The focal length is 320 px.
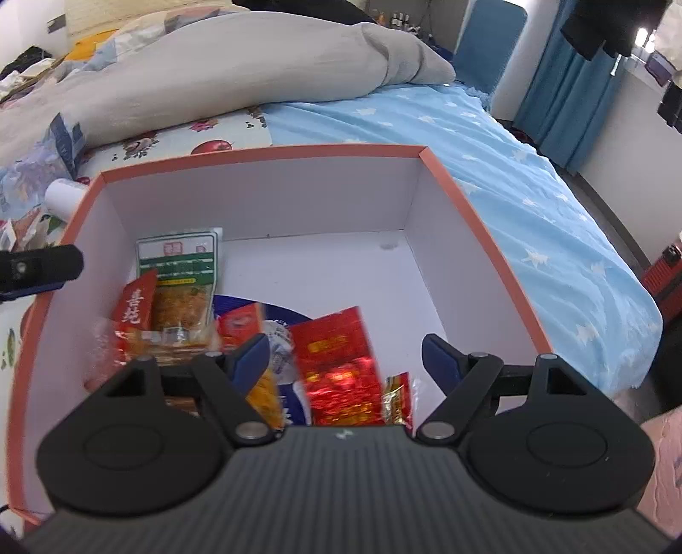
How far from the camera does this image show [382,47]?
62.3 cm

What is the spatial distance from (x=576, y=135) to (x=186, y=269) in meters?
2.255

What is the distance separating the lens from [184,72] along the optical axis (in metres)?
0.483

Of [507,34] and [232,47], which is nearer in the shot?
[232,47]

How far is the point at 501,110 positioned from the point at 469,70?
0.698m

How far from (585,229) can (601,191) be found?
5.743 ft

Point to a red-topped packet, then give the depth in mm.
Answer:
(137, 307), 249 mm

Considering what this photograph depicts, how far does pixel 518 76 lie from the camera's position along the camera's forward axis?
1.663m

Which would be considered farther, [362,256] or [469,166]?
[469,166]

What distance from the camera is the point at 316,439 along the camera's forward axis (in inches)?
2.12

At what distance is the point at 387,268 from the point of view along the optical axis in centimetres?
34.6

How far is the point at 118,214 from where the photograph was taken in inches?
10.63

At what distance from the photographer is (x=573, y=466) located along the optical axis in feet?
0.123

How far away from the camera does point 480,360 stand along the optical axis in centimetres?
8.8

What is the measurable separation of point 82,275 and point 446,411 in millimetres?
289

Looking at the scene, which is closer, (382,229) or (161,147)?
(382,229)

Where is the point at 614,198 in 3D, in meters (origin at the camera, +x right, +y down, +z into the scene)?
(1.768, -0.431, 1.488)

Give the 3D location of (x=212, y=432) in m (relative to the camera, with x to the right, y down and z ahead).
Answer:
(-0.027, 0.034, 0.053)
